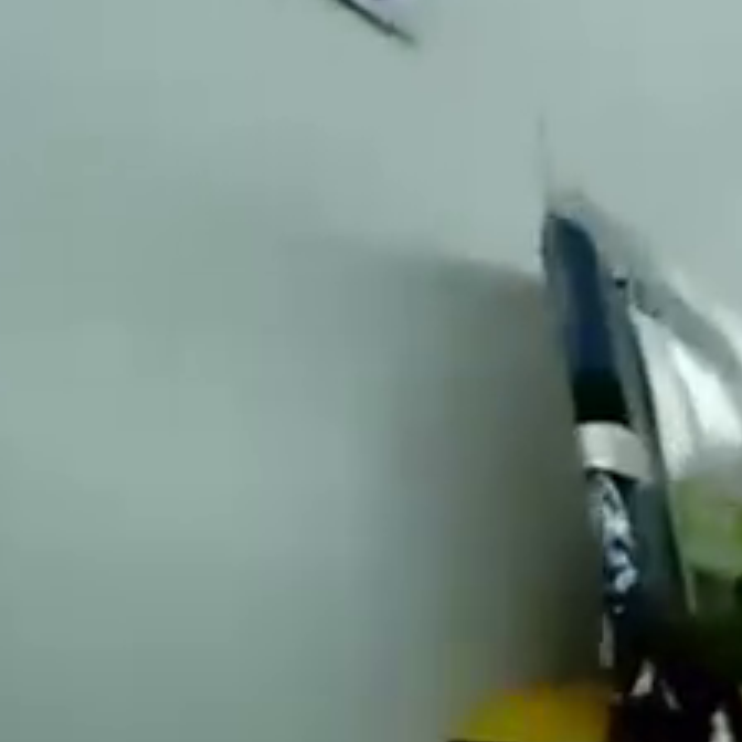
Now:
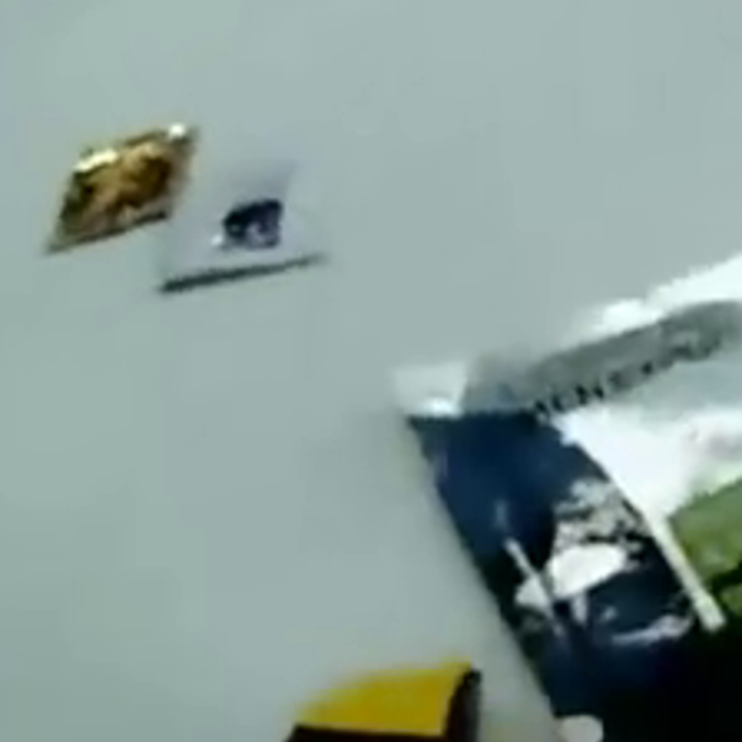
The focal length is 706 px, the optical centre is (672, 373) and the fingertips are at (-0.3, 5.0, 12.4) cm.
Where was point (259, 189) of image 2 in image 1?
out of view
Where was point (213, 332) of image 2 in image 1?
[270, 17]
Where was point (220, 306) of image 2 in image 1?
[292, 5]
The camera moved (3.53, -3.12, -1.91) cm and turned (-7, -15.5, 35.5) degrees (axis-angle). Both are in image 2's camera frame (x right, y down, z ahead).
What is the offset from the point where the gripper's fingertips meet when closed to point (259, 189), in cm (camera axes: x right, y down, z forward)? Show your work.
Same point in image 1: out of view, so can't triangulate
Estimated depth ~ 22.0 cm
Right of the camera ~ -15.1 cm
Down from the camera ~ -6.7 cm
From the fingertips = (right, down, depth) - fingertips = (-15.1, -6.7, 22.0) - (-0.3, 5.0, 12.4) = (-14.8, -11.7, 9.6) cm
Is that point where the fingertips would close? no
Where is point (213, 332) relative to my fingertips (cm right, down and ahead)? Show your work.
Same point in image 1: (270, 17)
Lens distortion: noticeable, but triangulation still works here
Without the rotation = (270, 17) rotated by (7, 15.5, -35.5) degrees = (335, 191)
Shift in y = 191 - 332 = -141 px
Pixels from centre = 191 - 373 = -182 px
Depth = (focal length * move down - pixels from centre * move ahead) / shift = (706 * (-3.12) - (-182) * (-1.91)) / (-141) = (-2202.72 - 347.62) / (-141) = -2550.34 / (-141) = 18.1 cm
Right of the camera ~ -13.9 cm
Down from the camera ~ -1.2 cm
From the fingertips = (right, down, depth) - fingertips = (-13.9, -1.2, 18.1) - (-0.3, 5.0, 12.4) = (-13.6, -6.2, 5.7) cm
Is that point where the fingertips would close? no
